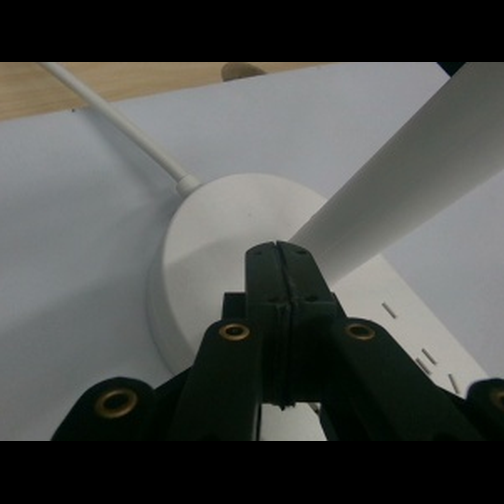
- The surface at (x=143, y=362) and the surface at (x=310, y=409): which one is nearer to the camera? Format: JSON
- {"result": "surface at (x=310, y=409)"}
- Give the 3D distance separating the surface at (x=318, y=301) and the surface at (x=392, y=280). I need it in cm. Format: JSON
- {"result_cm": 10.0}
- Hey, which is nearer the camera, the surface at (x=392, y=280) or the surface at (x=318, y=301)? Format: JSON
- {"result": "surface at (x=318, y=301)"}
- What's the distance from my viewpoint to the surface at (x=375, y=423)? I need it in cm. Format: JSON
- {"result_cm": 5.4}
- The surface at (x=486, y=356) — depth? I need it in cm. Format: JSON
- {"result_cm": 21.5}
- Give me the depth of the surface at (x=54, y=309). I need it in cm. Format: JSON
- {"result_cm": 12.9}
